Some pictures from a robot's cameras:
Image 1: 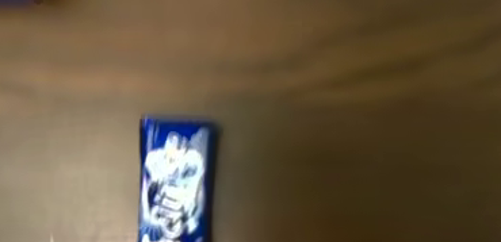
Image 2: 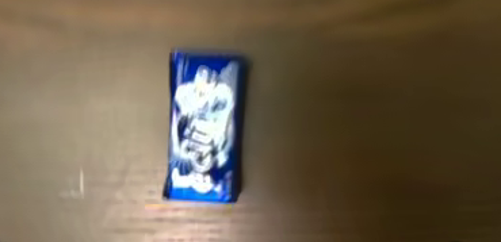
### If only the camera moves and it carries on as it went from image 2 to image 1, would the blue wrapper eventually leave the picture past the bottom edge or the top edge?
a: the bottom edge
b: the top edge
a

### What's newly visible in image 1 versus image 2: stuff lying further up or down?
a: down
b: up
b

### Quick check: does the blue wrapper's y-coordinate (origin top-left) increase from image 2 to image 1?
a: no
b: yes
b

